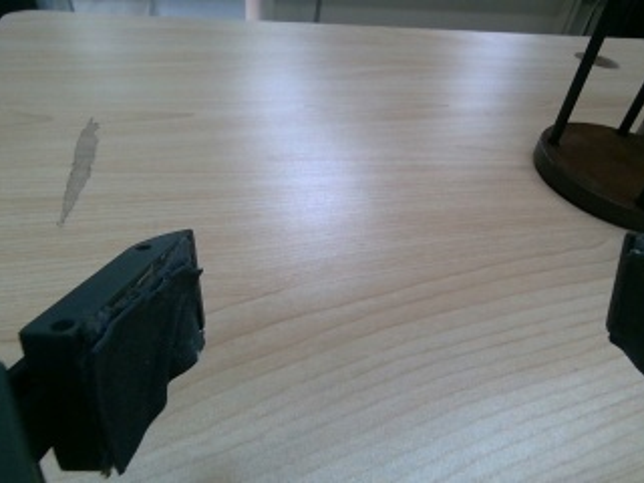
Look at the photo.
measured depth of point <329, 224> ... 0.199 m.
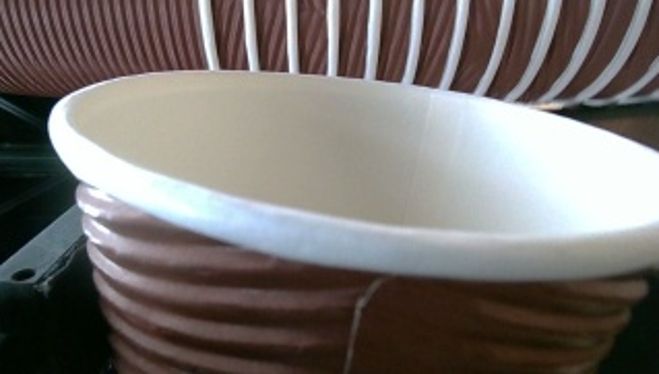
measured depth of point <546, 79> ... 0.167 m.
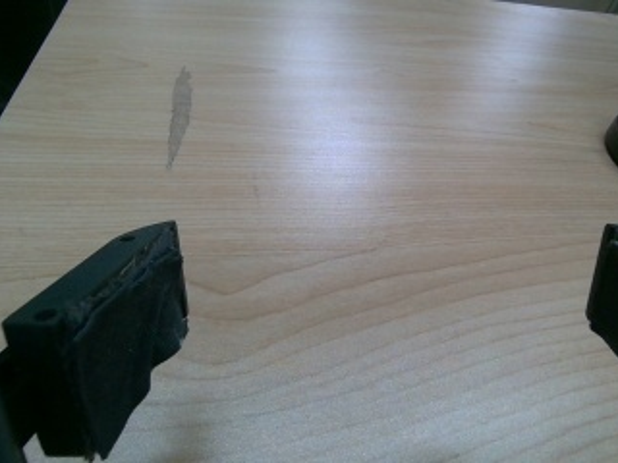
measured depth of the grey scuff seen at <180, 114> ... 0.215 m.
